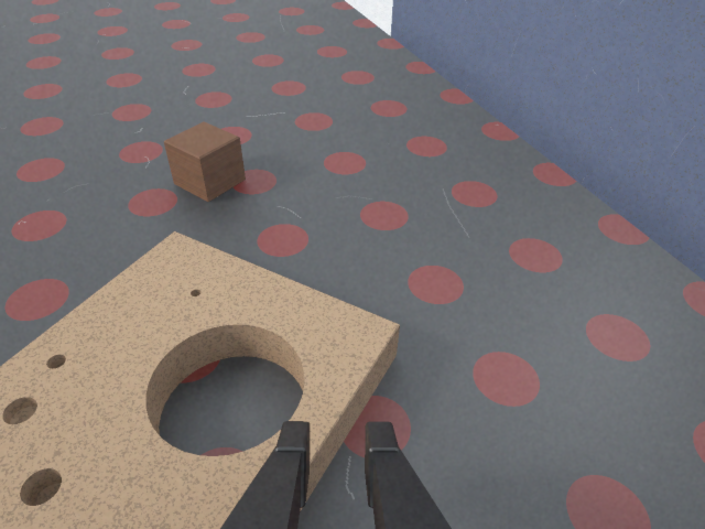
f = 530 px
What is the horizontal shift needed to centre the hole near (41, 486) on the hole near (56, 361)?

1.9 in.

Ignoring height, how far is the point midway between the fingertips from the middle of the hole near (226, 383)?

2.1 in.

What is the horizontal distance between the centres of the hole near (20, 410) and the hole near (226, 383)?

2.7 in.

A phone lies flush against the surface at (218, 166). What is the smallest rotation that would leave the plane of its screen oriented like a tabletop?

90 deg.

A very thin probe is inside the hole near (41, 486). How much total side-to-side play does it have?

0.4 in.

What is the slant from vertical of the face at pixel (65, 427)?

90 deg.

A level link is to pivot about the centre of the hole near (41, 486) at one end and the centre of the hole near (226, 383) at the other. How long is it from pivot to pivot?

2.4 in.

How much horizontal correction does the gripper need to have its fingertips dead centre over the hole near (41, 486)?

3.5 in.

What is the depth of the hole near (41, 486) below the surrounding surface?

0.4 in.

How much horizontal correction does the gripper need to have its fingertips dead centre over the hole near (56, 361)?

4.4 in.

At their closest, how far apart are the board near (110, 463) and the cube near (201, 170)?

1.9 in.

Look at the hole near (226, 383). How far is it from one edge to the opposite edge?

2.2 in.

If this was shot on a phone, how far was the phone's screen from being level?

48 deg.

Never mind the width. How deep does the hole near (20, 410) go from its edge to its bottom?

0.2 in.

